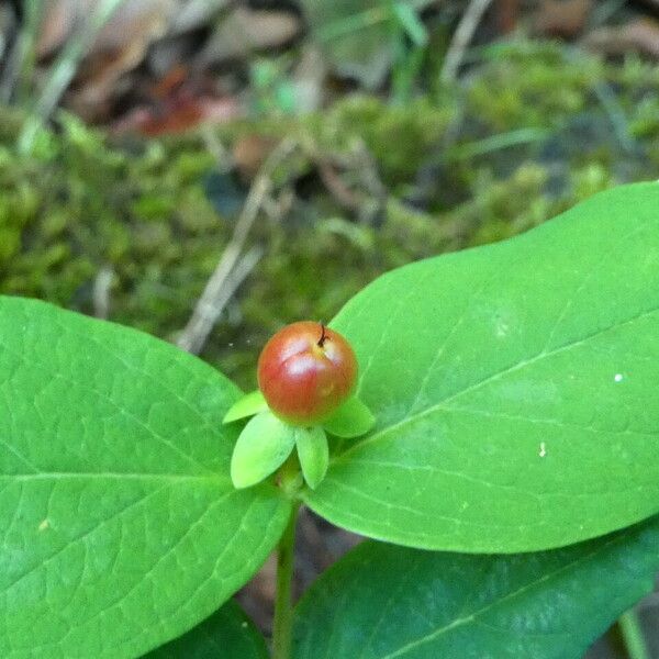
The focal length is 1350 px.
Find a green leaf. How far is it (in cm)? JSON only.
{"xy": [218, 638], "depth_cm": 12.6}
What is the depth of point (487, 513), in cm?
11.5
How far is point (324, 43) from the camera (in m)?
0.254
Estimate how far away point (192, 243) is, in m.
0.179
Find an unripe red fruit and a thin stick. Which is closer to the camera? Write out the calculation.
Unripe red fruit: at (306, 372), depth ≈ 11.2 cm
Thin stick: at (232, 258), depth ≈ 17.8 cm
Comparison: 11.2 < 17.8
Answer: unripe red fruit
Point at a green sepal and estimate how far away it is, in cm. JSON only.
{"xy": [260, 449], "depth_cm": 11.8}
